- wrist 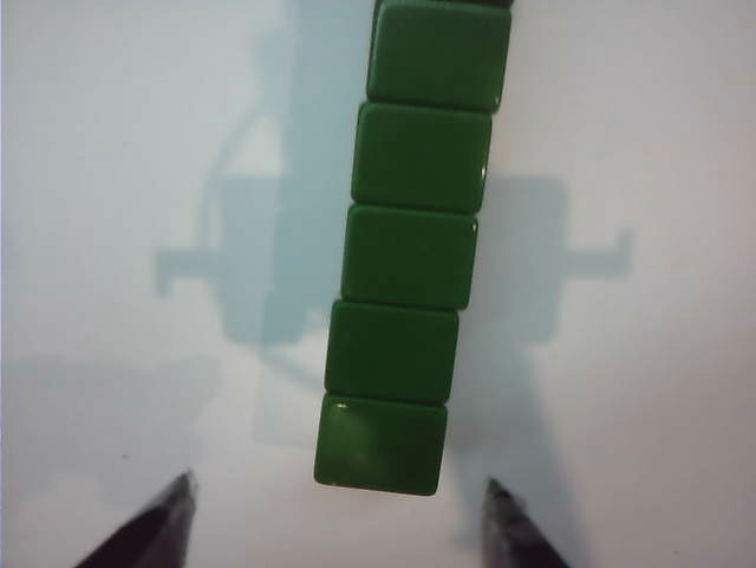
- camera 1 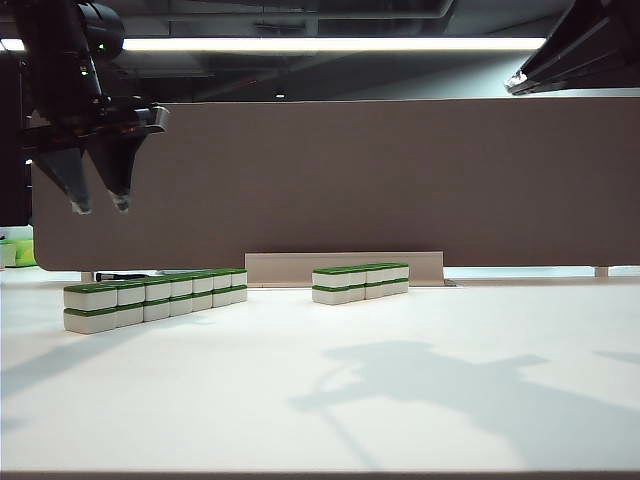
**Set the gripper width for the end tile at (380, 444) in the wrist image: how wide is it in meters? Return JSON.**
{"answer_m": 0.043}

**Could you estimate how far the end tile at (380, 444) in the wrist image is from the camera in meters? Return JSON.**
{"answer_m": 0.186}

